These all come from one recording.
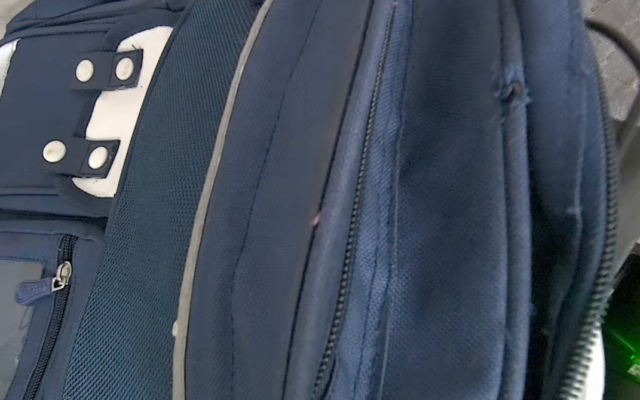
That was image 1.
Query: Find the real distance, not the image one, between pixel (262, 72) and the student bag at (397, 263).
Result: 7.6 centimeters
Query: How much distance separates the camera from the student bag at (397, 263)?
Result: 10.0 centimeters
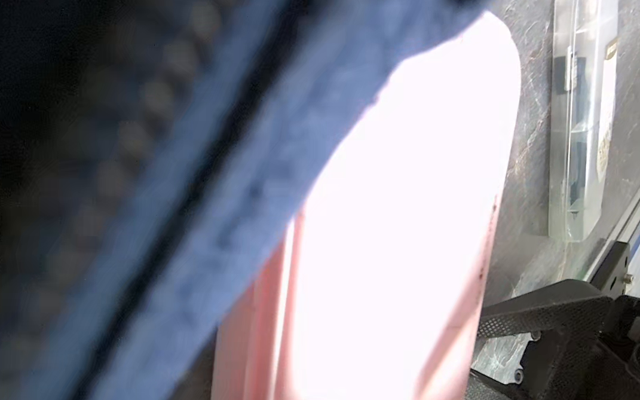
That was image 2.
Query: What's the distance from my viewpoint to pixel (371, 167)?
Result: 8.9 centimeters
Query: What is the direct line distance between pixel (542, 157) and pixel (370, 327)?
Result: 17.9 centimeters
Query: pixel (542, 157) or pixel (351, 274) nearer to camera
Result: pixel (351, 274)
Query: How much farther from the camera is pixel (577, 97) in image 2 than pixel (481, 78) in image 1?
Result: 11.3 centimeters
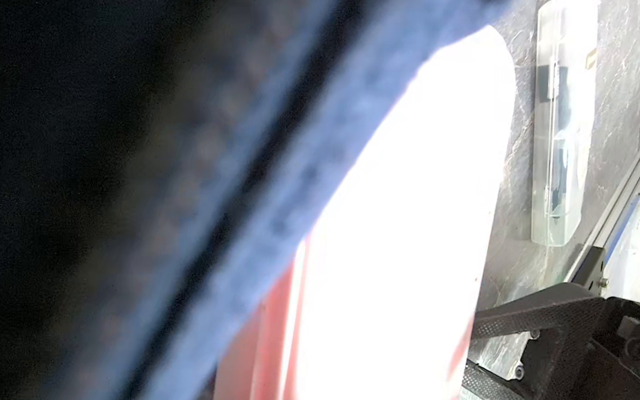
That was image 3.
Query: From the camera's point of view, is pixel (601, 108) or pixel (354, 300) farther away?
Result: pixel (601, 108)
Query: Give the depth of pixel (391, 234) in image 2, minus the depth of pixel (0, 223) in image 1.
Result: -15.6 centimeters
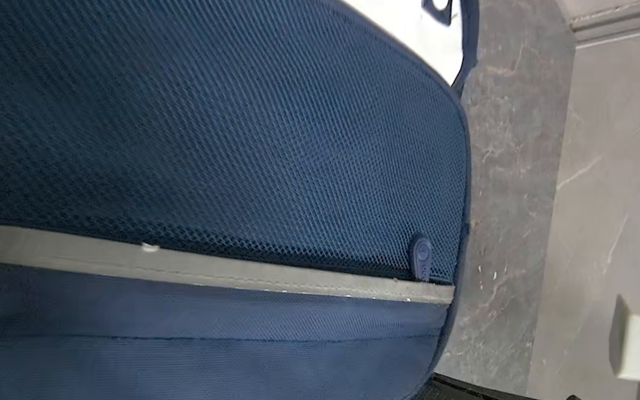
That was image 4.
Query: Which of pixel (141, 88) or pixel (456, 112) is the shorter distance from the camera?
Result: pixel (141, 88)
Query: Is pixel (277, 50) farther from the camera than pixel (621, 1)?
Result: no
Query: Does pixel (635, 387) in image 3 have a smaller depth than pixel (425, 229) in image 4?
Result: yes
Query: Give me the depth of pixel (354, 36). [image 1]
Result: 10.6 centimeters
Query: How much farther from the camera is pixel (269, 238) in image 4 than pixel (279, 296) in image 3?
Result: 7.3 centimeters
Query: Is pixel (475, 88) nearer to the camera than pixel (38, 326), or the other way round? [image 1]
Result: pixel (475, 88)
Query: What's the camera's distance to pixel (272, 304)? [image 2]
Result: 7.9 centimeters
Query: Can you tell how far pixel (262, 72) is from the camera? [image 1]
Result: 13.6 centimeters
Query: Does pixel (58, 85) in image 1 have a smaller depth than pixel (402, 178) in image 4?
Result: no
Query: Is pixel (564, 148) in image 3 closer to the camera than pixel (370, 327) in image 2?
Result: no
